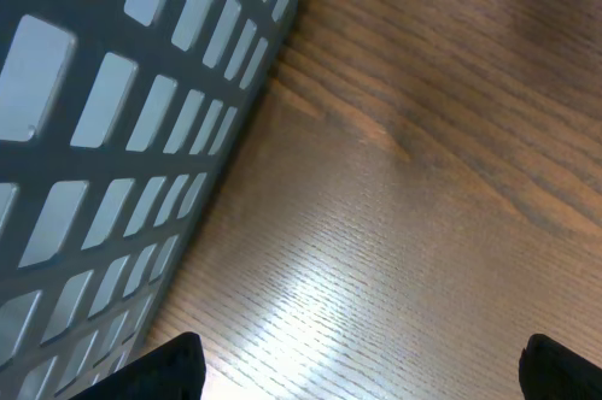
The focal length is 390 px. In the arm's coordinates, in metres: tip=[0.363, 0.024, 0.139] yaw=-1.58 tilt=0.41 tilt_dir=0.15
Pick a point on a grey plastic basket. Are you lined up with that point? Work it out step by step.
Grey plastic basket: pixel (116, 82)
Going straight down, the gripper lands at: (374, 259)
Error right in the picture: about -0.064 m
Error up in the picture: about 0.068 m
Picture right, in the arm's axes = (cos(yaw), sin(yaw)) = (cos(-1.58), sin(-1.58)) = (-0.009, -1.000)
Picture up, in the arm's axes = (-sin(yaw), cos(yaw)) = (1.000, -0.009)
Move = error right * picture right + error up * picture up = -0.064 * (-0.009, -1.000) + 0.068 * (1.000, -0.009) = (0.069, 0.063) m
Goal = tip + move = (0.363, 0.024) + (0.069, 0.063) = (0.432, 0.087) m
Length of the move = sqrt(0.069^2 + 0.063^2) = 0.093 m
Lined up (within 0.02 m)? 0.093 >= 0.02, so no
